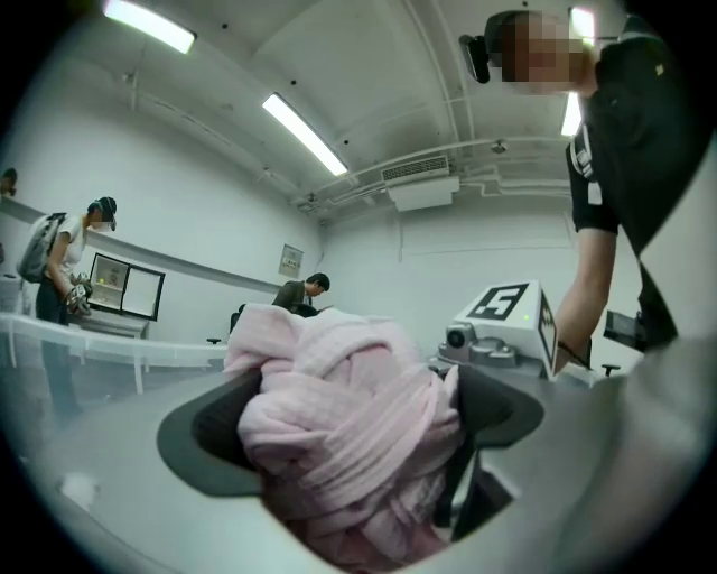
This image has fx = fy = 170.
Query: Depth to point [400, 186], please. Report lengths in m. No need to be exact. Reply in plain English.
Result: About 2.0 m.
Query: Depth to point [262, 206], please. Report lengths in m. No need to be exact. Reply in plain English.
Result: About 2.3 m.
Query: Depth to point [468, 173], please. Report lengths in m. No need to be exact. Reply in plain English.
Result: About 1.7 m.
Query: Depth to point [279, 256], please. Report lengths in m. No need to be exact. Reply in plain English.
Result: About 2.7 m.
